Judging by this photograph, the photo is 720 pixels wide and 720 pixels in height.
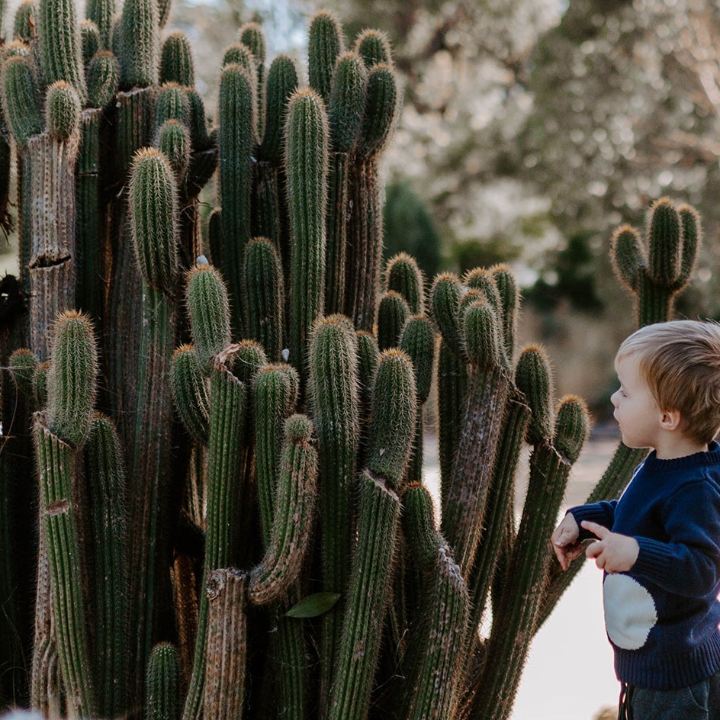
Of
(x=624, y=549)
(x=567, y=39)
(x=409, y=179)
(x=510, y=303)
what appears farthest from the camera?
(x=409, y=179)

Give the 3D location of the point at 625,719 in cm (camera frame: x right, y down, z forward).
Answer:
(56, 75, 264)

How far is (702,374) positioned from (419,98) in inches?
829

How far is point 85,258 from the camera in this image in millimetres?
3038

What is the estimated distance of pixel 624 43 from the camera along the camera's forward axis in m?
16.7

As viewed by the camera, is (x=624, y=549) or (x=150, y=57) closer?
(x=624, y=549)

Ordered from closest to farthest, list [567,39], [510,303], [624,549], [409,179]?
[624,549] < [510,303] < [567,39] < [409,179]

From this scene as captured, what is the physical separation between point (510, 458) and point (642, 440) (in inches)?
14.9

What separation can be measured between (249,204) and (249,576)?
944mm

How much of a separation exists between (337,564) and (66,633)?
0.59m

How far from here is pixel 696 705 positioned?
2.52 m

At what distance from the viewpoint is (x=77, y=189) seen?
9.96 ft

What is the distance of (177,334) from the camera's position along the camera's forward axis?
2950mm

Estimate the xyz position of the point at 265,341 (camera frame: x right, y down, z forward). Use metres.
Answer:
(-0.22, -0.04, 2.97)

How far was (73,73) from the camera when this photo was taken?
2.98m

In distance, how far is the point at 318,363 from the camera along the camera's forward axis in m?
2.59

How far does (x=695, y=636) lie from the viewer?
2527mm

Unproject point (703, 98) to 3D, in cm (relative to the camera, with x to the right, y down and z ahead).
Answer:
(436, -331, 1676)

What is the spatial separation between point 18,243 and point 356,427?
104cm

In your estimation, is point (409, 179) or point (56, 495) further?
point (409, 179)

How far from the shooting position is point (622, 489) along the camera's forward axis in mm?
3060

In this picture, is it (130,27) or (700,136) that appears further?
(700,136)

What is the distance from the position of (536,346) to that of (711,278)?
600 inches
